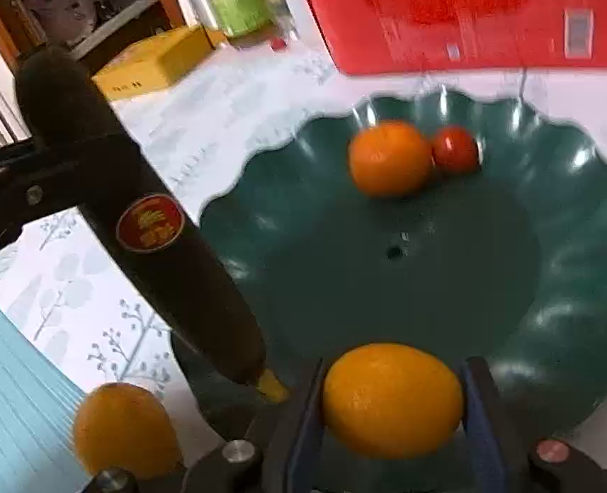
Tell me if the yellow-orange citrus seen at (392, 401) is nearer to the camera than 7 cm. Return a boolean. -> False
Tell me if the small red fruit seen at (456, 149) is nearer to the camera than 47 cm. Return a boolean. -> True
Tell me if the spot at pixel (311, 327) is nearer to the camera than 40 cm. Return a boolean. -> True
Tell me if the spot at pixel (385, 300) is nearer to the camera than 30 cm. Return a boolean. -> True
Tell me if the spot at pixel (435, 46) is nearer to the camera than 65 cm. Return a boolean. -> True
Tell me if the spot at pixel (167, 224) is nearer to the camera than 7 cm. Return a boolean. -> False
